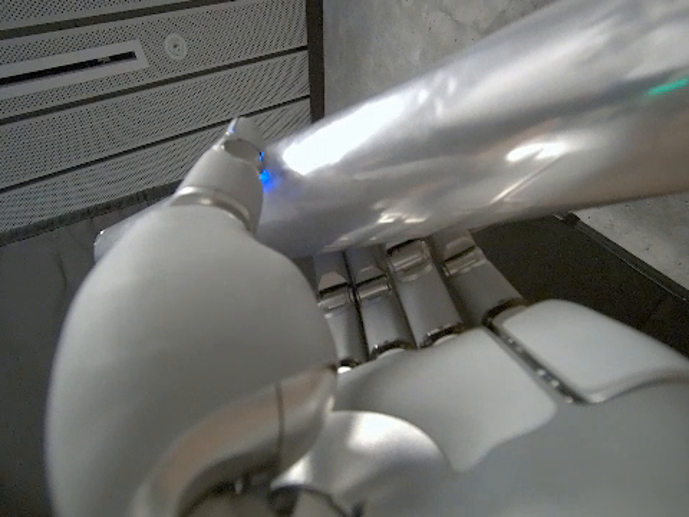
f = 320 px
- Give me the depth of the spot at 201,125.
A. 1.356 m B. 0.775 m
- A
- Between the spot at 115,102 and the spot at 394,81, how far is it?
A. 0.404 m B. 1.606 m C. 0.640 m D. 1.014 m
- D
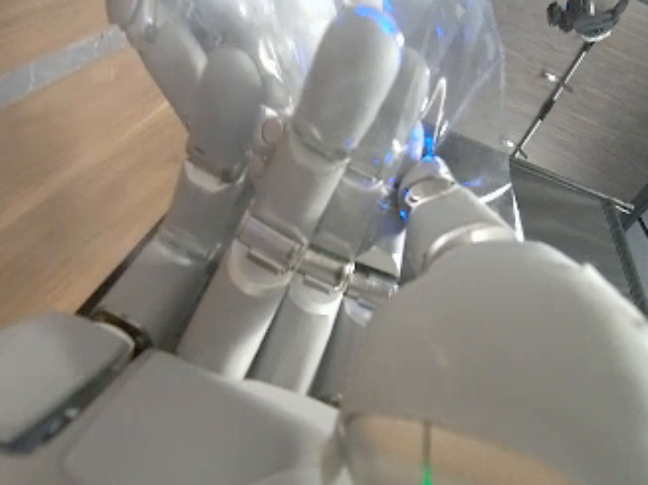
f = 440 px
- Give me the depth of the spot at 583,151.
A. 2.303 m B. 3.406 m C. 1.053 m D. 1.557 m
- A
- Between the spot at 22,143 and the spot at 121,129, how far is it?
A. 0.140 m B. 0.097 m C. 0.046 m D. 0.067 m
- A
